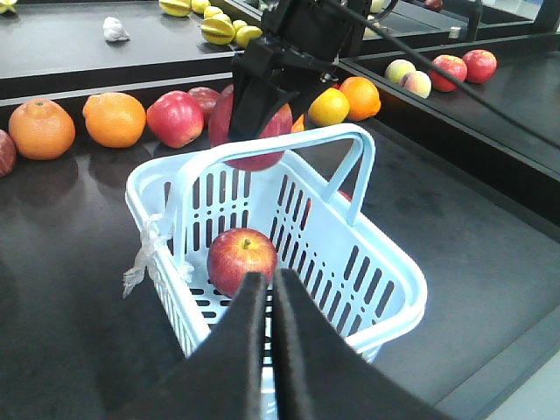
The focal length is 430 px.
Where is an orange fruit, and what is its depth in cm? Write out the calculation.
Position in the image: (41, 129)
Edges: (27, 101), (56, 156)
Apparent size = sqrt((56 - 27)**2 + (156 - 101)**2) = 62 px
Physical size ~ 9.0 cm
Distance = focal length * physical size / apparent size = 430 * 9.0 / 62 = 62.4 cm
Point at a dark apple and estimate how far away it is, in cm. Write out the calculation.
Position in the image: (240, 251)
Edges: (208, 272), (273, 246)
Apparent size = sqrt((273 - 208)**2 + (272 - 246)**2) = 70 px
Physical size ~ 7.8 cm
Distance = focal length * physical size / apparent size = 430 * 7.8 / 70 = 47.9 cm
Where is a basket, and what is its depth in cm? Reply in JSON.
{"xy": [298, 212], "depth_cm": 48.6}
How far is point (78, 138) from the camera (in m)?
0.74
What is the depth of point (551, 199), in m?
0.69
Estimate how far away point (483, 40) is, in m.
1.36
